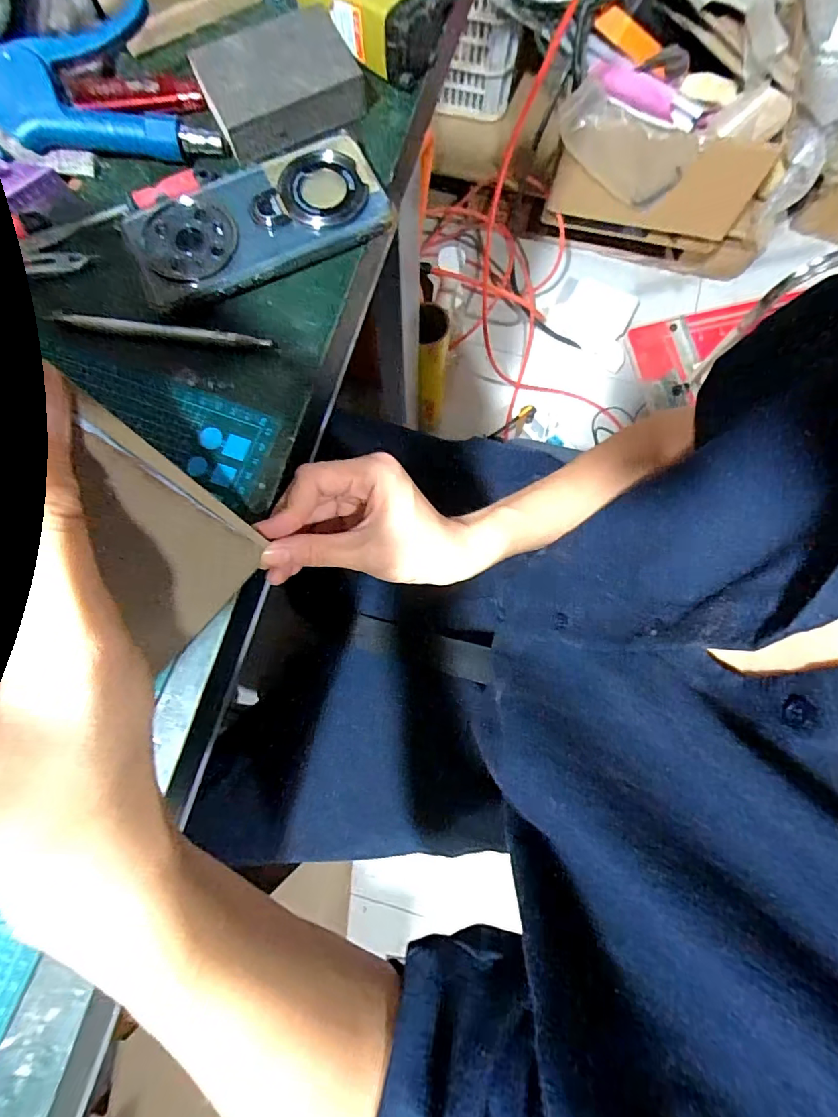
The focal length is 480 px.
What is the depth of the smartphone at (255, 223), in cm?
31.2
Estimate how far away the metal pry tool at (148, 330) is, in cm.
30.3
